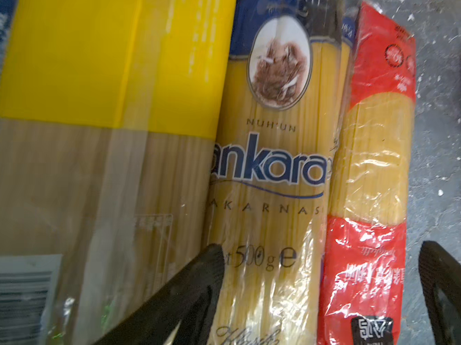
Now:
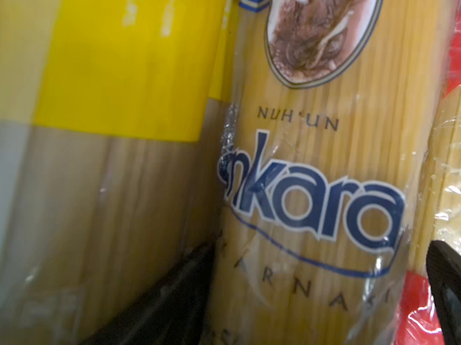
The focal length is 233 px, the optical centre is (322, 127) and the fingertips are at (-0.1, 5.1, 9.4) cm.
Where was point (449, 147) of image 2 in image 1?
[353, 140]
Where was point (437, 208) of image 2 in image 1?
[348, 176]
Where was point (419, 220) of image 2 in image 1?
[337, 184]
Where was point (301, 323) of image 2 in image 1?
[286, 223]
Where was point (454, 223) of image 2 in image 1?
[358, 184]
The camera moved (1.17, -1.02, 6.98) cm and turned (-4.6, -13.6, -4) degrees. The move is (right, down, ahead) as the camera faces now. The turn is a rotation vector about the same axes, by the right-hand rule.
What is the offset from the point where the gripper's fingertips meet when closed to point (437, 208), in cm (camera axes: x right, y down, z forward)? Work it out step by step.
Same point in image 1: (348, 176)
Lens distortion: small
Without the rotation = (348, 176) rotated by (4.6, 13.6, 4) degrees = (403, 163)
Disparity in y = 163 - 208 = -45 px
Pixels from centre = 163 - 127 = 36 px
Depth = (focal length · move down - pixels from centre · move ahead) / disparity = (233 · (-1.02) - 36 · 6.98) / (-45) = (-237.66 - 251.28) / (-45) = -488.94 / (-45) = 10.9 cm
Right of the camera ≈ 5.4 cm
Down from the camera ≈ 3.6 cm
Offset = (right, down, depth) - fingertips = (5.4, 3.6, 10.9) - (-0.1, 5.1, 9.4) = (5.5, -1.5, 1.5) cm
Between the fingers? no
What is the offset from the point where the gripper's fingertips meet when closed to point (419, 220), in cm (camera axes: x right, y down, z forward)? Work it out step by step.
Same point in image 1: (337, 184)
Lens distortion: small
Without the rotation = (337, 184) rotated by (4.6, 13.6, 4) degrees = (390, 169)
Disparity in y = 169 - 220 = -51 px
Pixels from centre = 169 - 127 = 42 px
Depth = (focal length · move down - pixels from centre · move ahead) / disparity = (233 · (-1.02) - 42 · 6.98) / (-51) = (-237.66 - 293.16) / (-51) = -530.82 / (-51) = 10.4 cm
Right of the camera ≈ 4.3 cm
Down from the camera ≈ 3.9 cm
Offset = (right, down, depth) - fingertips = (4.3, 3.9, 10.4) - (-0.1, 5.1, 9.4) = (4.4, -1.2, 1.0) cm
Between the fingers? maybe
